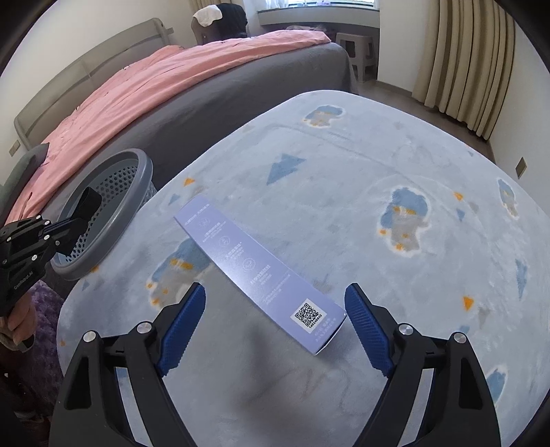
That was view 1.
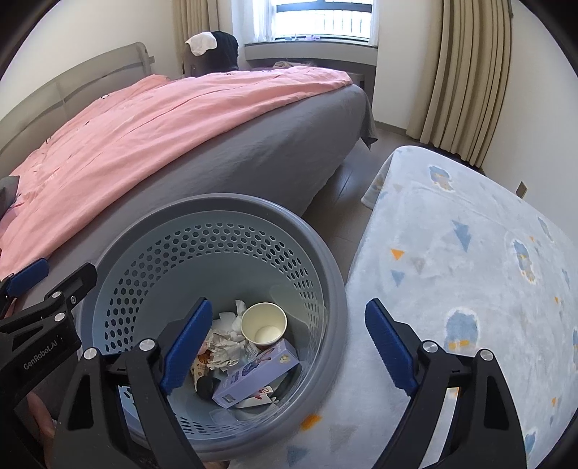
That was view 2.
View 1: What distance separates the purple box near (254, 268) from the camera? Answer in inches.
5 inches
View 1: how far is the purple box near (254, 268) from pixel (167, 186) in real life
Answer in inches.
8 inches
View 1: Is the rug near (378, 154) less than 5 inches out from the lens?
No
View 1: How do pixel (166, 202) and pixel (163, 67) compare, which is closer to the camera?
Pixel (166, 202)
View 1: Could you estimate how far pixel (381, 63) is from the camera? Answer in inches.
46 inches
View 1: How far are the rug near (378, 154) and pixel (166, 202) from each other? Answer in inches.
11 inches
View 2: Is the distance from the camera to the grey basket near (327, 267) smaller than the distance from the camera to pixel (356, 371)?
No
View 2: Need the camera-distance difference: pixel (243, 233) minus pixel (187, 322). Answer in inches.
7 inches
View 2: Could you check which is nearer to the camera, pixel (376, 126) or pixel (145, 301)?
Pixel (145, 301)
